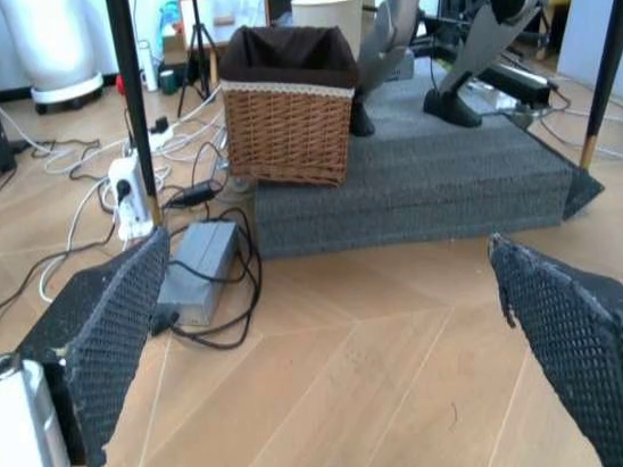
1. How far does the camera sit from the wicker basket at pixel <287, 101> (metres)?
0.827 metres
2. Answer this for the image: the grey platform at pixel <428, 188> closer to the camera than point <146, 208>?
yes
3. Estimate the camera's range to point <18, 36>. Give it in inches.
71.5 inches
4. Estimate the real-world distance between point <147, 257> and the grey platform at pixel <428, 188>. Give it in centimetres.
85.7 centimetres
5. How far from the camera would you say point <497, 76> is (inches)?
54.4 inches
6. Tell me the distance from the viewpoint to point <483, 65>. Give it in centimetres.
106.7 centimetres
